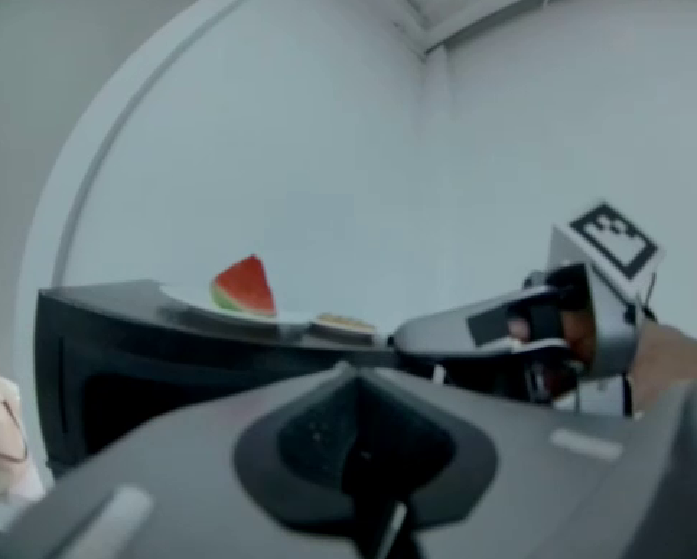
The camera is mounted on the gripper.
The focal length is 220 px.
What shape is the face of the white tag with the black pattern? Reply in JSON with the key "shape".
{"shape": "square"}
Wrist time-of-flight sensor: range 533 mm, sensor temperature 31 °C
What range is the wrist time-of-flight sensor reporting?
533 mm
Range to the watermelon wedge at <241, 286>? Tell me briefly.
The watermelon wedge at <241, 286> sits 20.8 cm from the camera.
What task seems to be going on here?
Handling food with grippers
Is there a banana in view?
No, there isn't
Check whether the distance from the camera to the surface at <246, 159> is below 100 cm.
yes
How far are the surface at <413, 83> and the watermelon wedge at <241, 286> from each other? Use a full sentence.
The distance separating the surface at <413, 83> and the watermelon wedge at <241, 286> is roughly 127.9 cm.
